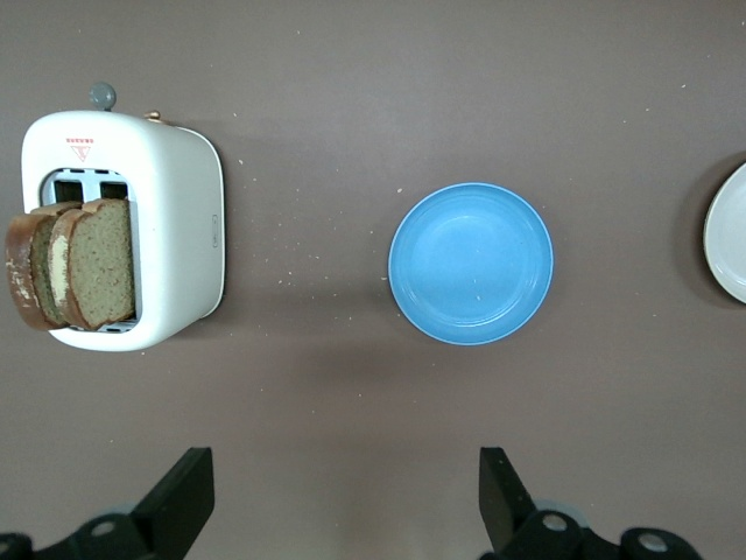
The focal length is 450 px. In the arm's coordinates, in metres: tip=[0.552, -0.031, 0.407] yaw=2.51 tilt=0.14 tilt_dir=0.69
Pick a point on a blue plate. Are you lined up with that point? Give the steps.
Blue plate: at (470, 257)
Where the gripper would land: (380, 259)
Error right in the image ~ 0.112 m
Error up in the image ~ 0.003 m
Image right, in the arm's axes = (cos(yaw), sin(yaw)) = (cos(2.51), sin(2.51)) = (-0.807, 0.590)
Image up, in the arm's axes = (-sin(yaw), cos(yaw)) = (-0.590, -0.807)
Move = error right * image right + error up * image up = 0.112 * (-0.807, 0.590) + 0.003 * (-0.590, -0.807) = (-0.092, 0.064) m
Target = tip + move = (0.552, -0.031) + (-0.092, 0.064) = (0.460, 0.033) m
Length of the move = sqrt((-0.092)**2 + 0.064**2) = 0.112 m
Lined up (within 0.02 m)? 0.112 >= 0.02, so no
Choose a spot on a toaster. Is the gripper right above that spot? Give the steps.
Toaster: at (84, 156)
Where the gripper would land: (380, 259)
Error right in the image ~ -0.252 m
Error up in the image ~ 0.123 m
Image right, in the arm's axes = (cos(yaw), sin(yaw)) = (cos(2.51), sin(2.51)) = (-0.807, 0.590)
Image up, in the arm's axes = (-sin(yaw), cos(yaw)) = (-0.590, -0.807)
Move = error right * image right + error up * image up = -0.252 * (-0.807, 0.590) + 0.123 * (-0.590, -0.807) = (0.131, -0.248) m
Target = tip + move = (0.552, -0.031) + (0.131, -0.248) = (0.683, -0.279) m
Length of the move = sqrt(0.131**2 + (-0.248)**2) = 0.280 m
Lined up (within 0.02 m)? 0.280 >= 0.02, so no
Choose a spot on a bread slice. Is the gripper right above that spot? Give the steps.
Bread slice: at (91, 236)
Where the gripper would land: (380, 259)
Error right in the image ~ -0.230 m
Error up in the image ~ 0.057 m
Image right, in the arm's axes = (cos(yaw), sin(yaw)) = (cos(2.51), sin(2.51)) = (-0.807, 0.590)
Image up, in the arm's axes = (-sin(yaw), cos(yaw)) = (-0.590, -0.807)
Move = error right * image right + error up * image up = -0.230 * (-0.807, 0.590) + 0.057 * (-0.590, -0.807) = (0.152, -0.182) m
Target = tip + move = (0.552, -0.031) + (0.152, -0.182) = (0.704, -0.213) m
Length of the move = sqrt(0.152**2 + (-0.182)**2) = 0.237 m
Lined up (within 0.02 m)? 0.237 >= 0.02, so no
